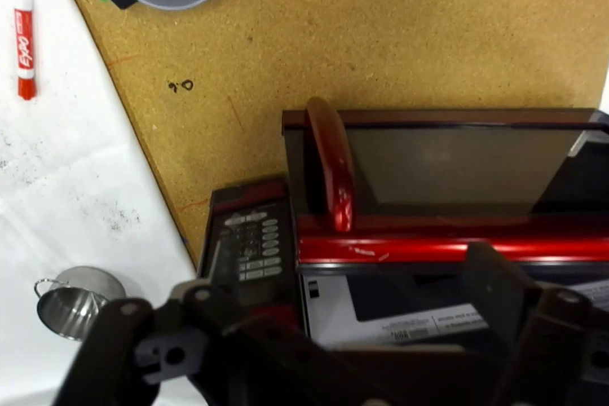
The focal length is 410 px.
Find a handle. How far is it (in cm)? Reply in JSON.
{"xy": [327, 126], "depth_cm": 33.4}
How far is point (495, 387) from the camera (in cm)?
7.6
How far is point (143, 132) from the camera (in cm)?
53.6
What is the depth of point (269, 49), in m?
0.483
